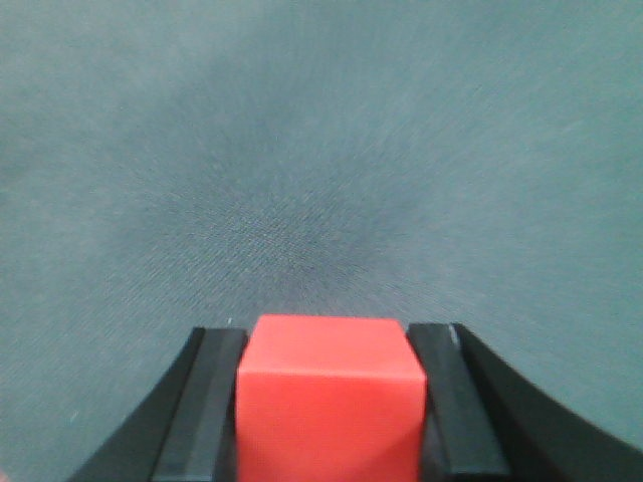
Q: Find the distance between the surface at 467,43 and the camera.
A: Its depth is about 333 millimeters.
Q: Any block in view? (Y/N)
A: Y
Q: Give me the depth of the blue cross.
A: I'd need a view that shows the blue cross, and this one doesn't.
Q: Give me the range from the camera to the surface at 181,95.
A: Depth: 311 millimeters.
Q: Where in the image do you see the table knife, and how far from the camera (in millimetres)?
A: I can't spot any table knife.
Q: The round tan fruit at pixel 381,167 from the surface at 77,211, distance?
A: There isn't a round tan fruit in this view.
